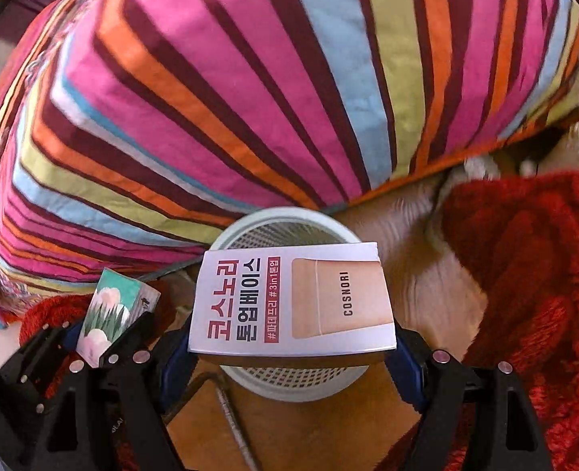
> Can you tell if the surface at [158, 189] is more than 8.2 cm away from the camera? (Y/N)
Y.
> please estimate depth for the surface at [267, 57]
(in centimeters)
Approx. 11.3 cm.
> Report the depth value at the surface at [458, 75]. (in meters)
Approx. 0.133 m.
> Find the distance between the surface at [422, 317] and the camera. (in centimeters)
Approx. 43.8 cm.
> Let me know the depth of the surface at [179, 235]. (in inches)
Approx. 11.3 in.
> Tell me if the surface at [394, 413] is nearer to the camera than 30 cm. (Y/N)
N.
